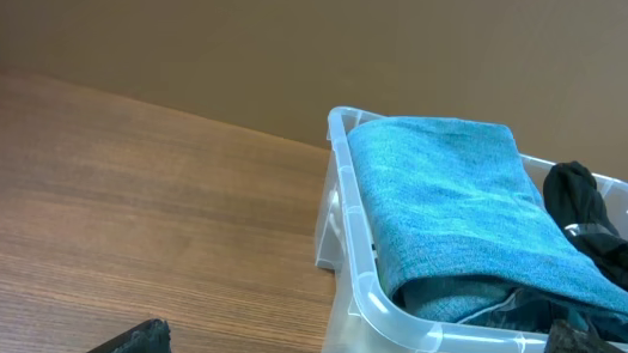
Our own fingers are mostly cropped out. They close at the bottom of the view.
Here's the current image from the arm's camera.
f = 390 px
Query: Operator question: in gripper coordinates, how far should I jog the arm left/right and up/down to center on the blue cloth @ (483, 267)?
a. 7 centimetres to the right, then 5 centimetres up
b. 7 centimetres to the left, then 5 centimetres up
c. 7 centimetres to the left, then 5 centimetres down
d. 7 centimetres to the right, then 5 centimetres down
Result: d.
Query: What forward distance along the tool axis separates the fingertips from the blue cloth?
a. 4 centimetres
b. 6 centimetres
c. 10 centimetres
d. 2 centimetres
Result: c.
